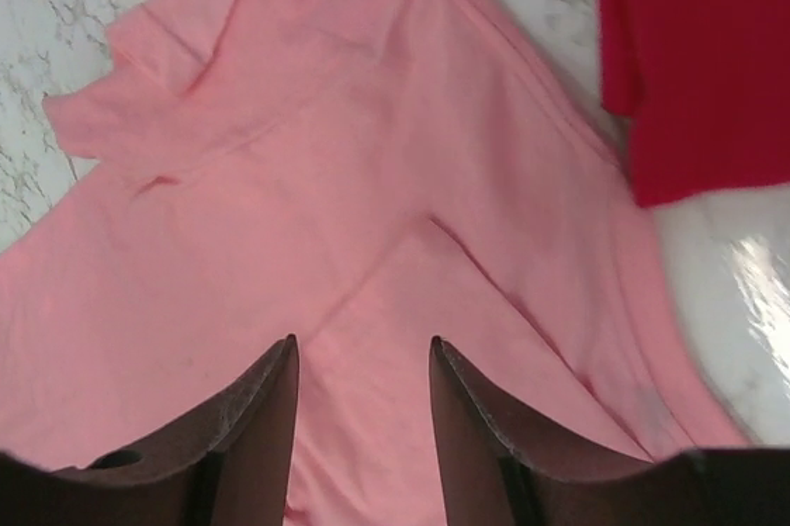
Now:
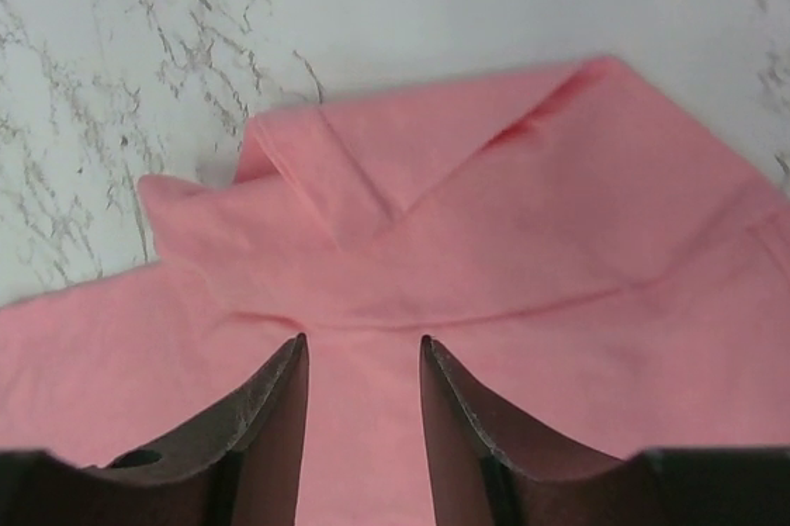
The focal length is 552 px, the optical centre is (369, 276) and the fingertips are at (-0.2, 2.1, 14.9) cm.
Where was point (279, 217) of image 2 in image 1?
[133, 91]
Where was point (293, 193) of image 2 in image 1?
[139, 71]
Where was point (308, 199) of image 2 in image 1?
[148, 69]
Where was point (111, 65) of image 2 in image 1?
[27, 42]
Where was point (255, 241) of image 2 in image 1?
[121, 114]
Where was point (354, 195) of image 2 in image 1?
[179, 58]
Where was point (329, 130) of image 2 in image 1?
[150, 15]
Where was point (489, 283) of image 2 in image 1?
[281, 92]
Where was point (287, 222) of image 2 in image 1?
[140, 94]
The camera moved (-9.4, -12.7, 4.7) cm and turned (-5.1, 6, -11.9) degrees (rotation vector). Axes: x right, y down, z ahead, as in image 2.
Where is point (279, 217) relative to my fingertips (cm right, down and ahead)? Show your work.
Same point in image 1: (133, 91)
Lens distortion: small
Corrected for the turn = (133, 91) rotated by (5.1, -6, 11.9) degrees = (104, -32)
Shift in y = -32 - 217 = -249 px
Pixels from centre = -32 - 276 = -308 px
Depth = (focal length * move down - pixels from centre * move ahead) / shift = (552 * (-12.7) - (-308) * 4.7) / (-249) = (-7010.4 - (-1447.6)) / (-249) = -5562.8 / (-249) = 22.3 cm
Right of the camera = (x - centre x) * depth / focal length = (279 - 369) * 22.3 / 552 = -3.6 cm
Down from the camera = (y - centre y) * depth / focal length = (217 - 276) * 22.3 / 552 = -2.4 cm
Offset = (right, down, depth) - fingertips = (-3.6, -2.4, 22.3) - (-0.2, 2.1, 14.9) = (-3.4, -4.5, 7.4) cm
Would the fingertips close on that exact spot? no
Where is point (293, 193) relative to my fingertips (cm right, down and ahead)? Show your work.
Same point in image 1: (139, 71)
Lens distortion: small
Corrected for the turn = (139, 71) rotated by (5.1, -6, 11.9) degrees = (114, -53)
Shift in y = -53 - 193 = -246 px
Pixels from centre = -53 - 276 = -329 px
Depth = (focal length * move down - pixels from centre * move ahead) / shift = (552 * (-12.7) - (-329) * 4.7) / (-246) = (-7010.4 - (-1546.3)) / (-246) = -5464.1 / (-246) = 22.2 cm
Right of the camera = (x - centre x) * depth / focal length = (293 - 369) * 22.2 / 552 = -3.1 cm
Down from the camera = (y - centre y) * depth / focal length = (193 - 276) * 22.2 / 552 = -3.3 cm
Offset = (right, down, depth) - fingertips = (-3.1, -3.3, 22.2) - (-0.2, 2.1, 14.9) = (-2.9, -5.4, 7.3) cm
Would the fingertips close on that exact spot? no
